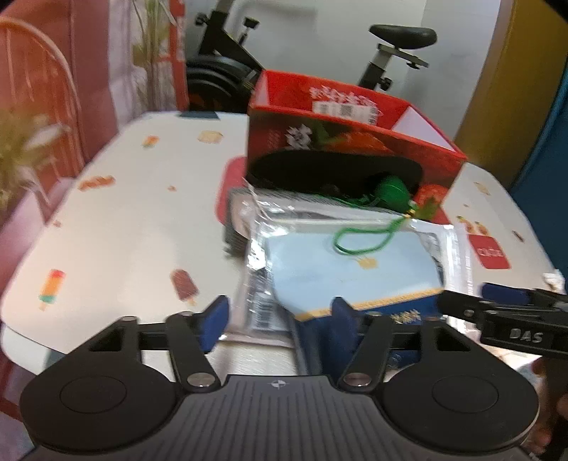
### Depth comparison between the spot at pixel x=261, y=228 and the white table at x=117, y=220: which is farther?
The white table at x=117, y=220

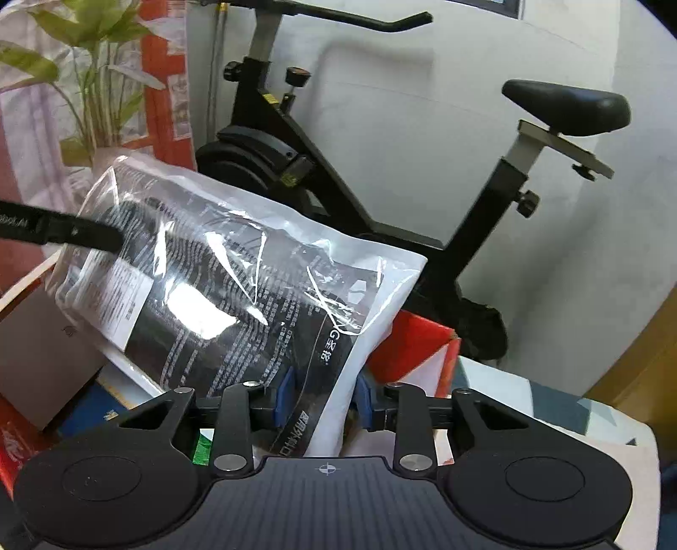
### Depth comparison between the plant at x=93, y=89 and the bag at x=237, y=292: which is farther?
The plant

